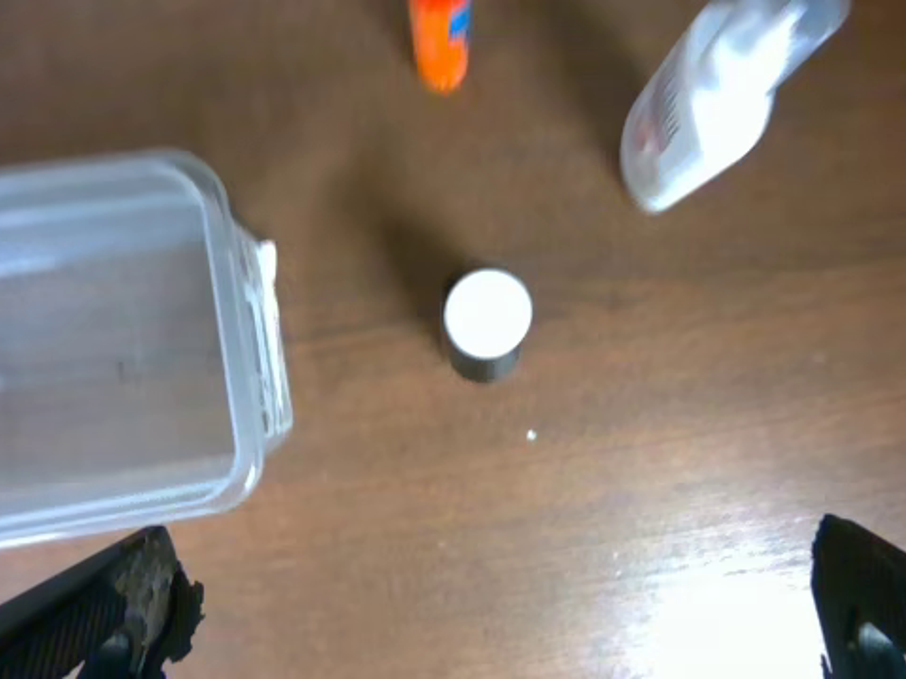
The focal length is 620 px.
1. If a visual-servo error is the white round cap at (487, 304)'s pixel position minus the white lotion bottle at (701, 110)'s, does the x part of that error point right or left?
left
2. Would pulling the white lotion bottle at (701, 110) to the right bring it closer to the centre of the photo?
no
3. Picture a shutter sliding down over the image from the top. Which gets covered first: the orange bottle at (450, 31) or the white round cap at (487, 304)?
the orange bottle
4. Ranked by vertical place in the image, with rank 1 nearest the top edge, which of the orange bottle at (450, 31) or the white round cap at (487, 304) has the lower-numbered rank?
the orange bottle
